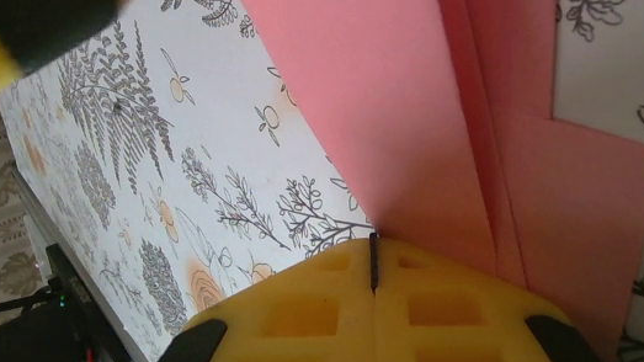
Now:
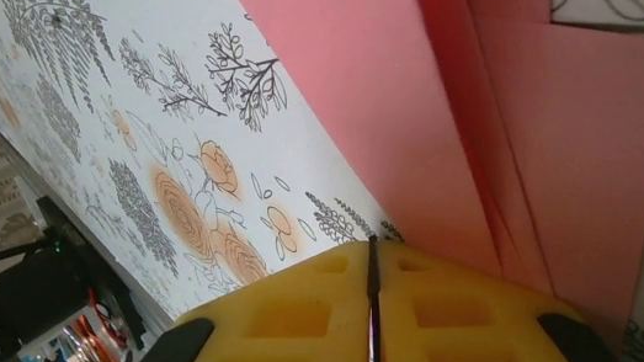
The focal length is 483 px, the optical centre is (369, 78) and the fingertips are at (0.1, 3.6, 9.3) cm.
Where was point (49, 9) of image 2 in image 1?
[111, 95]
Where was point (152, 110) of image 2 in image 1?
[205, 216]
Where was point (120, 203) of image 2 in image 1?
[144, 280]
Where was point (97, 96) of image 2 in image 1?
[145, 183]
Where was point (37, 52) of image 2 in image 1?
[86, 123]
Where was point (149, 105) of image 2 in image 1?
[203, 211]
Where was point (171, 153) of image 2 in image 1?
[218, 258]
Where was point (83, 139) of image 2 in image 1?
[116, 211]
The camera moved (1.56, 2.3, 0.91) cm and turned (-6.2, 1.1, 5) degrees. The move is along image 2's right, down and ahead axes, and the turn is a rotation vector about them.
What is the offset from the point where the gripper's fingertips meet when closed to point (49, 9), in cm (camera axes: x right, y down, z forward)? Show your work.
Same point in image 1: (111, 95)
Lens distortion: small
Without the rotation = (111, 95) rotated by (6.2, -1.1, -5) degrees = (99, 66)
Disparity in y = 66 - 9 = 57 px
Pixels from centre = 66 - 78 = -12 px
Depth = (focal length * move down - pixels from centre * move ahead) / disparity = (483 * 2.3 - (-12) * 0.91) / 57 = (1110.9 - (-10.92)) / 57 = 1121.82 / 57 = 19.7 cm
Right of the camera ~ -13.3 cm
Down from the camera ~ -2.8 cm
Offset = (right, down, depth) - fingertips = (-13.3, -2.8, 19.7) - (0.1, 3.6, 9.3) = (-13.4, -6.4, 10.4) cm
Would closing now pinch that exact spot? no
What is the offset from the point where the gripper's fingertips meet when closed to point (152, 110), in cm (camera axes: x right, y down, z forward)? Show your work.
Same point in image 1: (205, 216)
Lens distortion: small
Without the rotation = (205, 216) rotated by (6.2, -1.1, -5) degrees = (209, 175)
Disparity in y = 175 - 110 = 65 px
Pixels from centre = 175 - 78 = 97 px
Depth = (focal length * move down - pixels from centre * move ahead) / disparity = (483 * 2.3 - 97 * 0.91) / 65 = (1110.9 - 88.27) / 65 = 1022.63 / 65 = 15.7 cm
Right of the camera = (x - centre x) * depth / focal length = (152 - 369) * 15.7 / 483 = -7.1 cm
Down from the camera = (y - centre y) * depth / focal length = (110 - 78) * 15.7 / 483 = 1.0 cm
Offset = (right, down, depth) - fingertips = (-7.1, 1.0, 15.7) - (0.1, 3.6, 9.3) = (-7.2, -2.6, 6.4) cm
Would closing now pinch that exact spot? no
